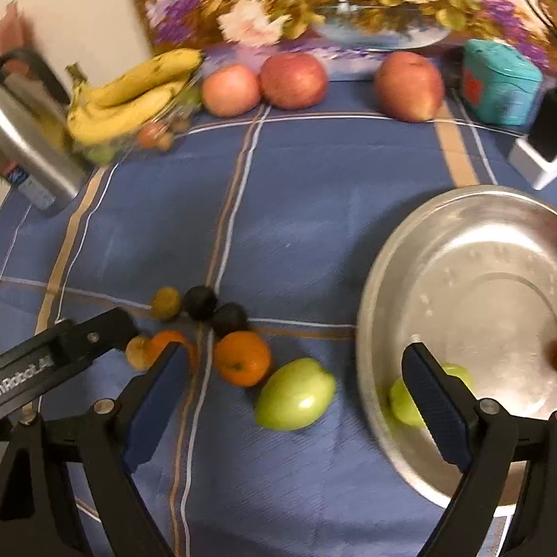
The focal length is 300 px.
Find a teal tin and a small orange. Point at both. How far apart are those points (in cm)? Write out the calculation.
Teal tin: at (499, 81), depth: about 20.1 cm
Small orange: at (242, 355), depth: about 17.1 cm
Gap in the image plane: about 34.0 cm
Depth gap = 20.1 - 17.1 = 3.0 cm
Distance = sqrt(gap in the image plane^2 + depth gap^2) = sqrt(34.0^2 + 3.0^2) = 34.1 cm
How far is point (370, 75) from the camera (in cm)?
30.9
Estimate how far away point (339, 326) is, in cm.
19.4
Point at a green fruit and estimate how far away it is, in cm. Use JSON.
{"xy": [296, 396], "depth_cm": 14.9}
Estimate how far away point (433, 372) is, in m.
0.08
